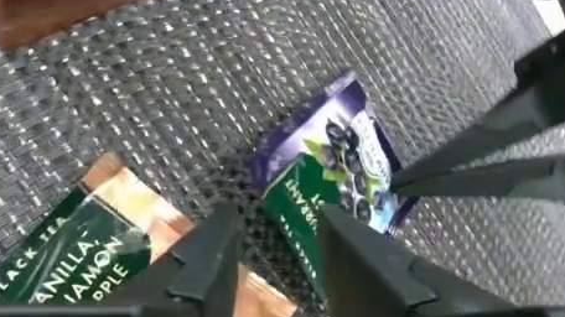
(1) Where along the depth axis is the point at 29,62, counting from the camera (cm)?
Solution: 10.4cm
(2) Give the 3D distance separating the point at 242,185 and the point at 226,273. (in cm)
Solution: 5.6cm
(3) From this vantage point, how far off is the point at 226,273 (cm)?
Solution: 7.7cm
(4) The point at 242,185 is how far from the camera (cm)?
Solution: 13.2cm
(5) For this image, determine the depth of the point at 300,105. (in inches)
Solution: 6.1in
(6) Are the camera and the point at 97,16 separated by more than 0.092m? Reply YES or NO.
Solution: YES
